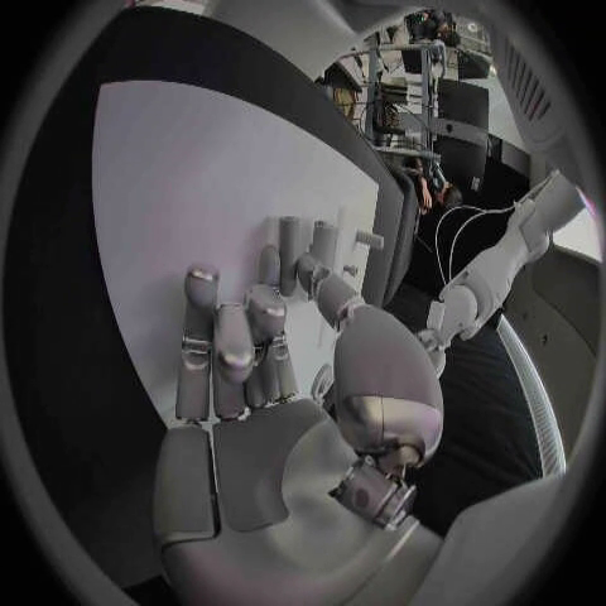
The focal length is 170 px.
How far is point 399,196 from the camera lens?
0.49 m

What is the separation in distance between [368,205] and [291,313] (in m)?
0.22

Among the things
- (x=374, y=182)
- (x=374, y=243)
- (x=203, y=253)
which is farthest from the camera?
(x=374, y=182)

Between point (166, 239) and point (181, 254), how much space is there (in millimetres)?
12

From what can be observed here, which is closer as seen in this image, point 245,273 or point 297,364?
point 245,273

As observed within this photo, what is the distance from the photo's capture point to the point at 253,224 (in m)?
0.12

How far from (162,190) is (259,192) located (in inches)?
2.70

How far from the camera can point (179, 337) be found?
3.95 inches

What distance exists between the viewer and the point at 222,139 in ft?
0.27

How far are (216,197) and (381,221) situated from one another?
0.40 m

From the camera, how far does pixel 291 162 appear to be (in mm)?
128

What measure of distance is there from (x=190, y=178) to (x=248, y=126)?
0.05m

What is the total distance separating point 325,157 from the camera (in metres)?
0.16

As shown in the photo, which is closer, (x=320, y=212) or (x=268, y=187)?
(x=268, y=187)

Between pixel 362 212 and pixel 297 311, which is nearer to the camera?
pixel 297 311

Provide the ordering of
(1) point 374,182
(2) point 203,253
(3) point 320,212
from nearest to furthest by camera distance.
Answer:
(2) point 203,253 → (3) point 320,212 → (1) point 374,182

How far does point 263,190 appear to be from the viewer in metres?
0.12

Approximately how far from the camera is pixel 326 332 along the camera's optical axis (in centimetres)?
27.4

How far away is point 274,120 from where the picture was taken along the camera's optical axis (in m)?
0.10

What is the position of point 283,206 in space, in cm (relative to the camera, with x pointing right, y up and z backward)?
(-1.5, 6.5, -13.7)

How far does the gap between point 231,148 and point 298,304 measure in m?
0.14

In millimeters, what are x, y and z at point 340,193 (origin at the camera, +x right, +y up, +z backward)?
(50, 109, -196)

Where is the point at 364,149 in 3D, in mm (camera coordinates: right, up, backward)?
(102, 196, -223)
